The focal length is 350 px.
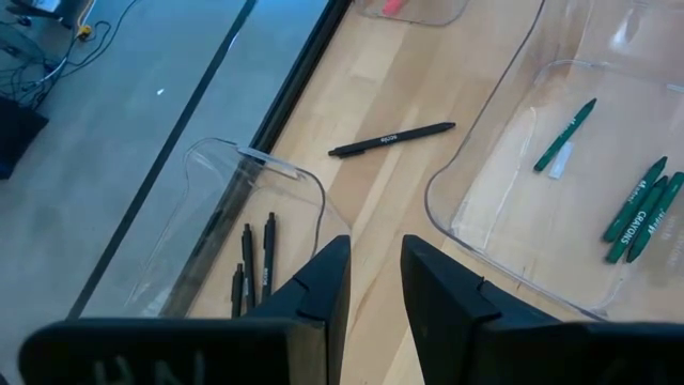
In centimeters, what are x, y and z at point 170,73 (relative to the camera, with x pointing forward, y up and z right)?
(192.2, 69.0, -97.7)

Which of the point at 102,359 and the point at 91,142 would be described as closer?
the point at 102,359

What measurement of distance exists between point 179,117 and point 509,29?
5.721 feet

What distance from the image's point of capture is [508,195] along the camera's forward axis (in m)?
0.337

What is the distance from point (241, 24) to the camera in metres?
1.857

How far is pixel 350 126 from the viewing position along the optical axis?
0.423 m

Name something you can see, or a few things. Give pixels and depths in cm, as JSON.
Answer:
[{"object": "green crayons", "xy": [632, 208], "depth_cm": 29.3}]

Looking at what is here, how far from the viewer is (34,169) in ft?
6.696

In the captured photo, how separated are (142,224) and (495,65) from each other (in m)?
1.683

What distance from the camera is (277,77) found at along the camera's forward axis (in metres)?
1.622

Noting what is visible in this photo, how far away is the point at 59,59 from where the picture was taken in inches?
90.82

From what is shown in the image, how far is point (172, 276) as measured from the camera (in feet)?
1.375

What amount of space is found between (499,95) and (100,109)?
2336 millimetres

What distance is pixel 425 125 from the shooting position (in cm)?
39.0

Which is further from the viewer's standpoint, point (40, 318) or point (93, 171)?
point (93, 171)

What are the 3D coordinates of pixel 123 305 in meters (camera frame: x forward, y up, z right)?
(1.494, -0.473, -0.966)

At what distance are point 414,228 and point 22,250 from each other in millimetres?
2345

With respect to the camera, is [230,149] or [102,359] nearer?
[102,359]
